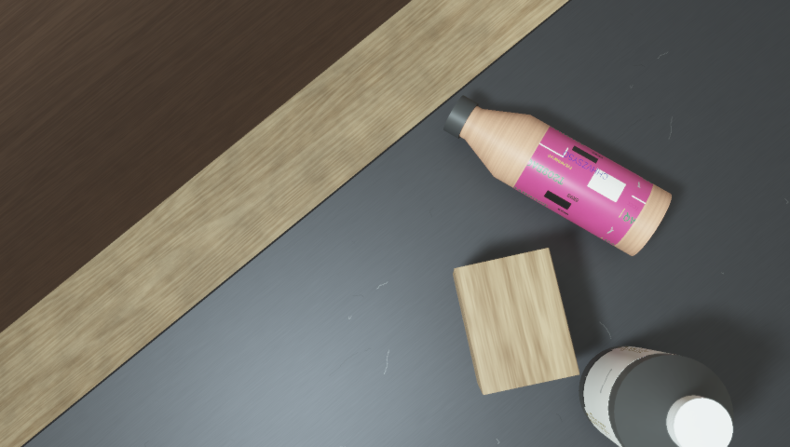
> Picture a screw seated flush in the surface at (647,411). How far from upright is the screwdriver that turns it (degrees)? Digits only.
56
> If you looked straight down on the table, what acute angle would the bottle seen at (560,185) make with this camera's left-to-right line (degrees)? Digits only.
31
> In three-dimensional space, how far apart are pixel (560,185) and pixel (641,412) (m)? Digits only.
0.169
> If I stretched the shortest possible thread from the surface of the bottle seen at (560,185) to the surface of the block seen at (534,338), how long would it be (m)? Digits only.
0.033
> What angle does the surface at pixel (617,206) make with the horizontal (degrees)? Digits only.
14
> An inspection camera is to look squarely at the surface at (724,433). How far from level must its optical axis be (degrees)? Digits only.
90
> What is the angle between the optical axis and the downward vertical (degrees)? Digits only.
8
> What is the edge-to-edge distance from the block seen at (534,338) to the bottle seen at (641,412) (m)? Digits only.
0.017
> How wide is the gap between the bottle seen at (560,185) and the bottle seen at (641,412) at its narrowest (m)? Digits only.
0.065
